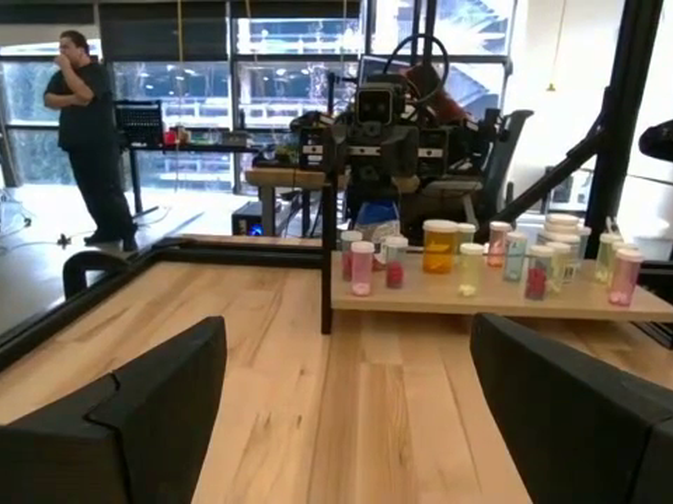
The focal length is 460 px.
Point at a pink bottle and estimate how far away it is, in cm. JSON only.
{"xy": [628, 259], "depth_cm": 50.5}
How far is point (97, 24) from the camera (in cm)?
419.9
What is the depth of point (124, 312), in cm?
59.6
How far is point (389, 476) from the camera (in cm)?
33.0
